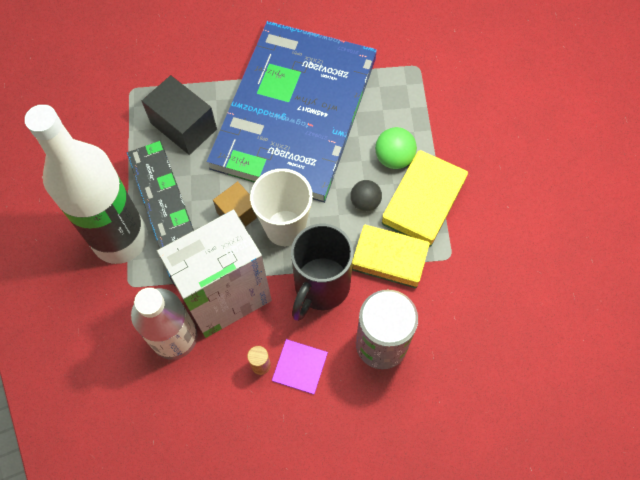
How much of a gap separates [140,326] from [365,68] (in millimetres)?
498

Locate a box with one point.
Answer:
(160,194)

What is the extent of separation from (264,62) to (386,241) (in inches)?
12.97

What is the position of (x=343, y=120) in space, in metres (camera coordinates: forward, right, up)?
(1.045, 0.033, 0.167)

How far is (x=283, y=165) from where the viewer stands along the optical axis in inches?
40.08

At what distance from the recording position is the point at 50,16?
1.148 meters

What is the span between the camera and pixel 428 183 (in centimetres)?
100.0

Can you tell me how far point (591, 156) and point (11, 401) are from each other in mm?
835

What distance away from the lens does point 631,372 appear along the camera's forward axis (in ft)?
3.049

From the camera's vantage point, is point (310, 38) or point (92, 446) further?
point (310, 38)

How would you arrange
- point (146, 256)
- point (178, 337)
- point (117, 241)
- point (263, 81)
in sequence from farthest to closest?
point (263, 81) > point (146, 256) > point (117, 241) > point (178, 337)

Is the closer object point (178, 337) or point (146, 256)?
point (178, 337)

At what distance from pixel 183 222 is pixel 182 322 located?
162mm

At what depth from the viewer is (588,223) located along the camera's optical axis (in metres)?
1.007

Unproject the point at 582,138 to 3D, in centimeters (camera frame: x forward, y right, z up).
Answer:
(105.8, 37.3, 14.4)

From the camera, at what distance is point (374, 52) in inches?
42.85

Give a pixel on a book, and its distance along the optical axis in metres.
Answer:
(293, 107), 1.053 metres

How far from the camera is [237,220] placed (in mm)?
834

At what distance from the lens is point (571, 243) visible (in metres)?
0.997
